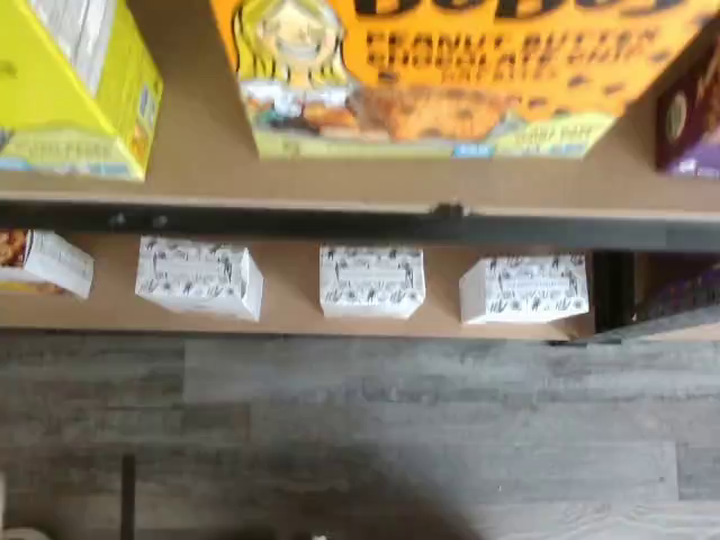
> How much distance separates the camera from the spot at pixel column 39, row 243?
31.0 in
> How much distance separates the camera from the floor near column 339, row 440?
39.6 in
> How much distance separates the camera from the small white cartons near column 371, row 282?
31.1 in
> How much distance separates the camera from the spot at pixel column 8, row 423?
39.2 in
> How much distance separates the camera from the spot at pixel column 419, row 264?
31.3 in
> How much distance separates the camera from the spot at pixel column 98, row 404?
39.5 in
